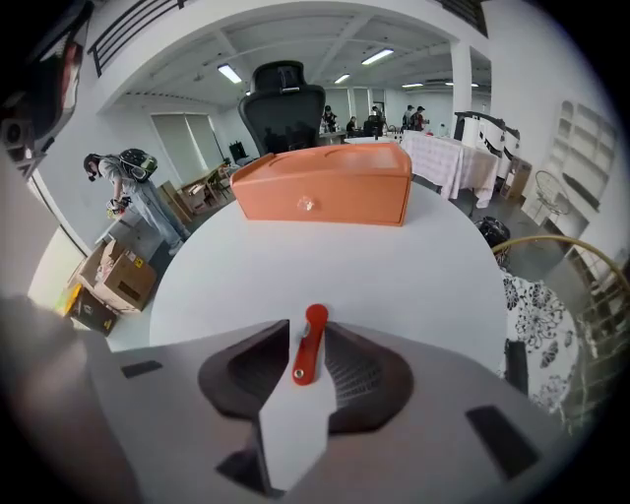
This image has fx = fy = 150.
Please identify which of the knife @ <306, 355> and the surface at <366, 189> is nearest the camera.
knife @ <306, 355>
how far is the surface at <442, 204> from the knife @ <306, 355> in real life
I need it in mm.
274
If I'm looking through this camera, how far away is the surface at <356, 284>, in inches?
5.1
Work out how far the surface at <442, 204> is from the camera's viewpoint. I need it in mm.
182
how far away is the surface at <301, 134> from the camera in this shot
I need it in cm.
77.5
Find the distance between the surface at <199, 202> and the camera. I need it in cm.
301.1
